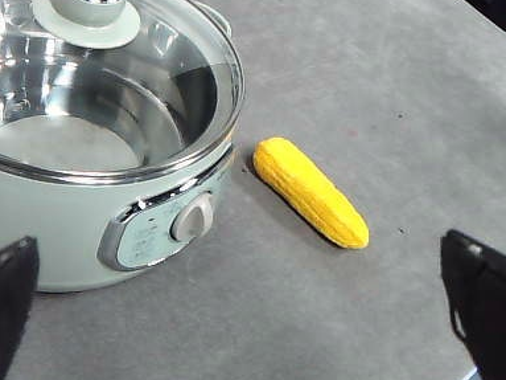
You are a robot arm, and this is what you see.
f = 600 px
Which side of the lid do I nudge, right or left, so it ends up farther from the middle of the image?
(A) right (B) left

(A)

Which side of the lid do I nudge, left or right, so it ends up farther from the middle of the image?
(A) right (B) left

(A)

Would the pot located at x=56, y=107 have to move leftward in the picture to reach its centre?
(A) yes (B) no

(B)

